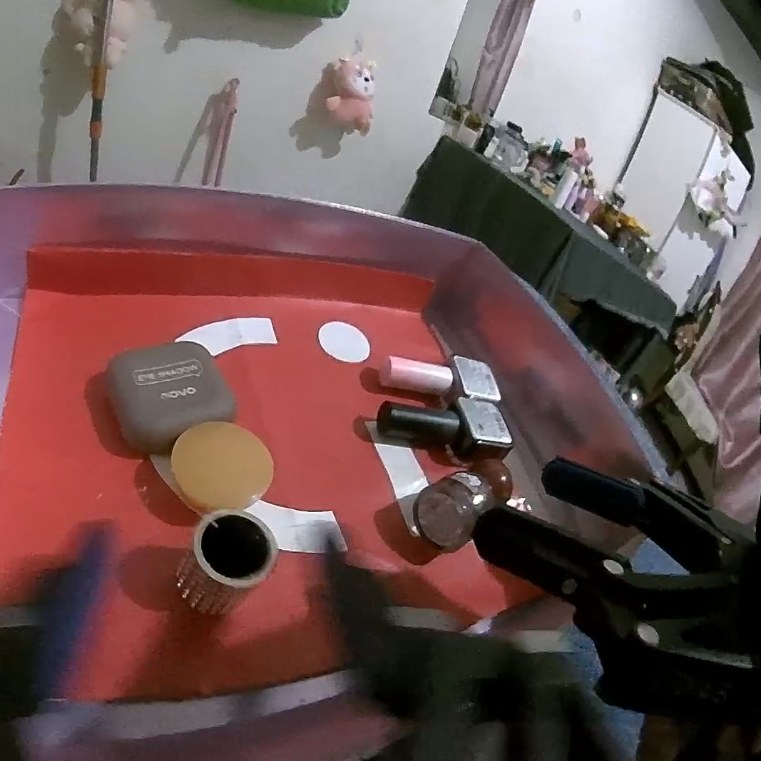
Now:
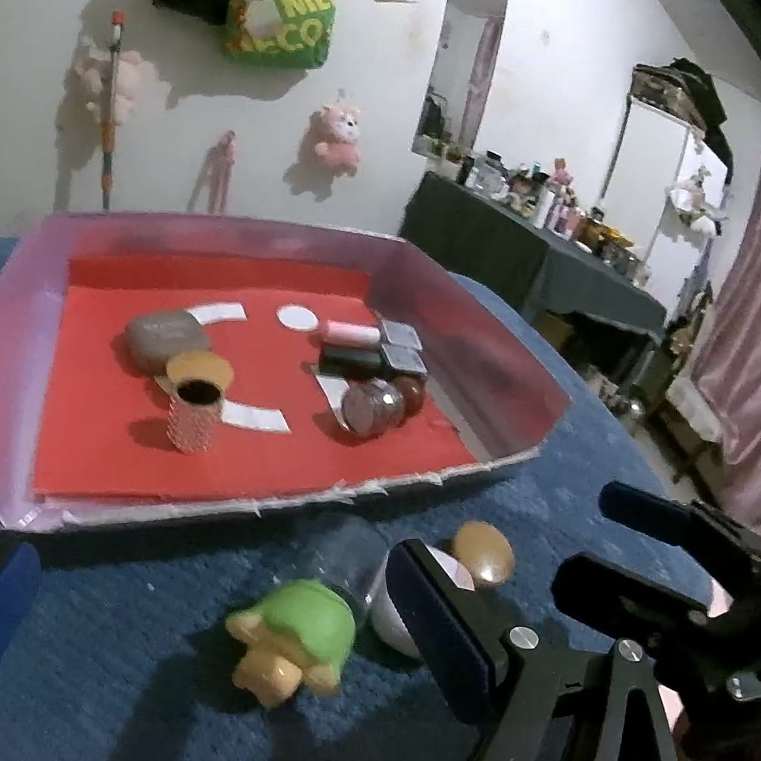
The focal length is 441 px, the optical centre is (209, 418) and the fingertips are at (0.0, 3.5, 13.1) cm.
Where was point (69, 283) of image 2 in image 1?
[28, 286]
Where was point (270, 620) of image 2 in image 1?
out of view
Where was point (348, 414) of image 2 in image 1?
[423, 518]
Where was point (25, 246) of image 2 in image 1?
out of view
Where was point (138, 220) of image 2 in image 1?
[125, 195]
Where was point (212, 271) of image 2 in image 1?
[228, 269]
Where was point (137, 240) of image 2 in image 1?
[123, 223]
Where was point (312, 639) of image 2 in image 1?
out of view
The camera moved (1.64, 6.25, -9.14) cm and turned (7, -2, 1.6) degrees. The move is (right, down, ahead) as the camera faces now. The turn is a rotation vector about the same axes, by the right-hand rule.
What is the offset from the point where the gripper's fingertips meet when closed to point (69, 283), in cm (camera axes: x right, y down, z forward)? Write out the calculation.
In image 1: (28, 286)
Lens distortion: large, but it mostly cancels out here
With the camera's turn undone = (28, 286) rotated by (-7, 2, -1.6) degrees = (48, 349)
Disparity in y = 349 - 283 = 66 px
Pixels from centre = 349 - 418 = -69 px
Depth = (focal length * move down - pixels from centre * move ahead) / disparity = (441 * 6.25 - (-69) * (-9.14)) / 66 = (2756.25 - 630.66) / 66 = 2125.59 / 66 = 32.2 cm
Right of the camera ≈ -11.0 cm
Down from the camera ≈ -10.6 cm
From the fingertips = (right, down, depth) - fingertips = (-11.0, -10.6, 32.2) - (0.0, 3.5, 13.1) = (-11.0, -14.1, 19.1) cm
Between the fingers? no
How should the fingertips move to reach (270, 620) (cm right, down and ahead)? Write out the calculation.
In image 1: out of view, so can't triangulate
Depth ≈ 13.7 cm
Right of the camera ≈ 2.1 cm
Down from the camera ≈ 6.8 cm
From the fingertips = (right, down, depth) - fingertips = (2.1, 6.8, 13.7) - (0.0, 3.5, 13.1) = (2.1, 3.3, 0.6) cm
Between the fingers? no
